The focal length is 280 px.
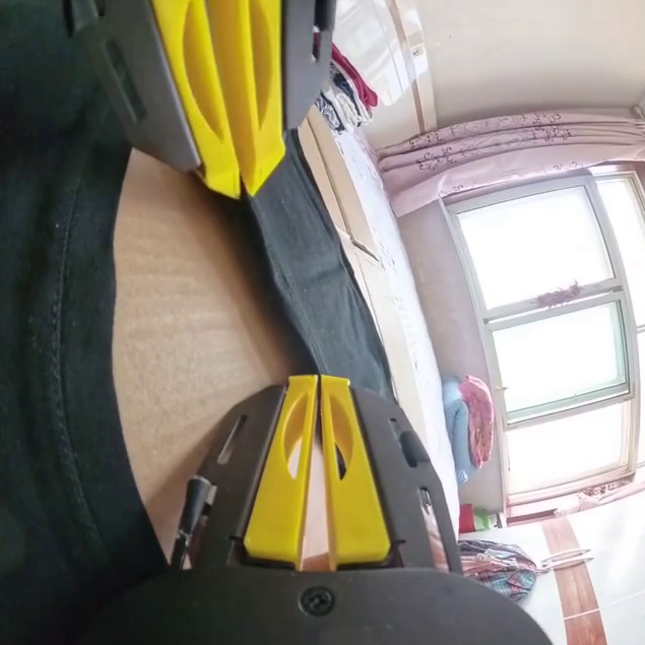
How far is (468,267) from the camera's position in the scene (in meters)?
3.061

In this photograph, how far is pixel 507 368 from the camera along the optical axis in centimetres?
306.9

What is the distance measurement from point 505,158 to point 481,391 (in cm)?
242.8

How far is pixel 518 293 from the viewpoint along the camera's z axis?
2.989 m

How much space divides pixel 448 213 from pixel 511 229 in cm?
82.8

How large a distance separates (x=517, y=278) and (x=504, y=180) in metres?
1.146

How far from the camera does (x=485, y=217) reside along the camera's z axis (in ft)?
10.148

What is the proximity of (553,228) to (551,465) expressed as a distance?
3068 millimetres

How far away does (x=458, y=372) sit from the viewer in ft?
9.669

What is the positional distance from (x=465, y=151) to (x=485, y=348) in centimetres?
215.5

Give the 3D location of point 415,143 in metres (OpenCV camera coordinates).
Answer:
(1.005, -1.993, 2.779)

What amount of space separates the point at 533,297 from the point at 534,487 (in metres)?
2.620

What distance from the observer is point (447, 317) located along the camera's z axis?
3.005 m

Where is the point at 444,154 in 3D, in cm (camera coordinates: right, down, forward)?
(129.2, -185.9, 271.5)

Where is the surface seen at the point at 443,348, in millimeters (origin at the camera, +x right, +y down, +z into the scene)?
(1349, 255, 3010)

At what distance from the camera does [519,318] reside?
9.786 ft

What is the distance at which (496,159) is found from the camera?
2486 millimetres

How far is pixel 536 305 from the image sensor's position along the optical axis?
2859 millimetres
